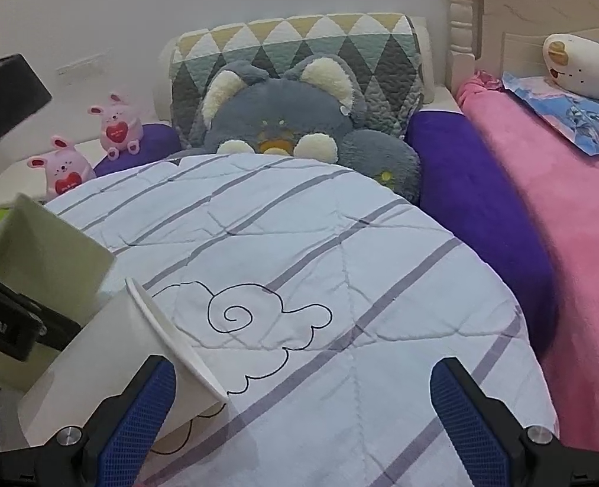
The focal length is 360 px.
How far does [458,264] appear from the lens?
0.220m

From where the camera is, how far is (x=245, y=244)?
0.259 metres

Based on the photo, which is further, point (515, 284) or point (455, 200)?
point (455, 200)

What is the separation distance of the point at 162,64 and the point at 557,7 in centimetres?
116.9

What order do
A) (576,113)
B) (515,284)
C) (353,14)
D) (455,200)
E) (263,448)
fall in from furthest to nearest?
(353,14)
(576,113)
(455,200)
(515,284)
(263,448)

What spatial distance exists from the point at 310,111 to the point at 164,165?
458mm

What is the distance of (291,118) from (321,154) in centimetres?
10.9

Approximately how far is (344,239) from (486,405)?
17.8cm

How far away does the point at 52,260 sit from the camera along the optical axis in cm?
16.1

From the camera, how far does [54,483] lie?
50 millimetres

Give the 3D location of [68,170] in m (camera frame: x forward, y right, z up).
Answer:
(0.593, -0.445, 0.148)

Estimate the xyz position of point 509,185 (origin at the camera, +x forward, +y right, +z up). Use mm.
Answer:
(537, 352, 102)

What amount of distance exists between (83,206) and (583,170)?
0.826 m

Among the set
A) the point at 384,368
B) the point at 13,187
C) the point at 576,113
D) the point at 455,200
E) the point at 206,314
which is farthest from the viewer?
the point at 13,187

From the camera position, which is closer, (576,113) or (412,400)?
(412,400)

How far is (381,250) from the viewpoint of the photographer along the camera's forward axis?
23.8cm

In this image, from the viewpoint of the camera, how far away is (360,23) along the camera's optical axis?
81.6cm

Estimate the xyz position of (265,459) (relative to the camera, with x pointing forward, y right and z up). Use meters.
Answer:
(0.142, -0.015, -0.096)

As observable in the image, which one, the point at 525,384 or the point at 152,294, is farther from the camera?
the point at 152,294

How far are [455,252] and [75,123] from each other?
4.948ft

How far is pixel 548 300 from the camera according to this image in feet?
1.316

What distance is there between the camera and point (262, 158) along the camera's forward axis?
36.6cm

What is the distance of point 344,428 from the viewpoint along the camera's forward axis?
0.150 m
